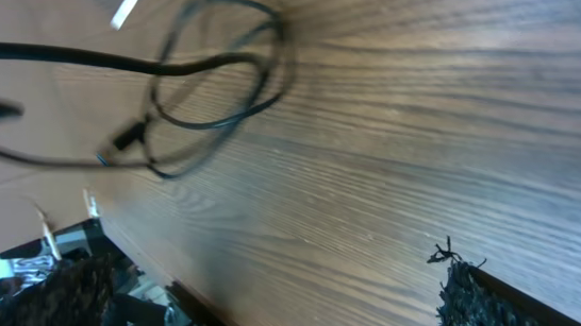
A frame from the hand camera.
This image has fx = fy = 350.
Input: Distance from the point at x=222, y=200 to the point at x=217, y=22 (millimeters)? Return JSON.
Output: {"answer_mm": 183}
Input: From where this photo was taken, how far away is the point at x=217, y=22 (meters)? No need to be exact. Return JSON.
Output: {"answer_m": 0.28}
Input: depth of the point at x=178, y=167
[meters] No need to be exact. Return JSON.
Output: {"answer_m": 0.43}
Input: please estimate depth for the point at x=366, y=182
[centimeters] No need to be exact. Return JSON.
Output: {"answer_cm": 23}
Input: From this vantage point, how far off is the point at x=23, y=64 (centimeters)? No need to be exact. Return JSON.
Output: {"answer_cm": 70}
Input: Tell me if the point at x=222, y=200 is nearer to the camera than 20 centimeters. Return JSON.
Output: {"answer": false}
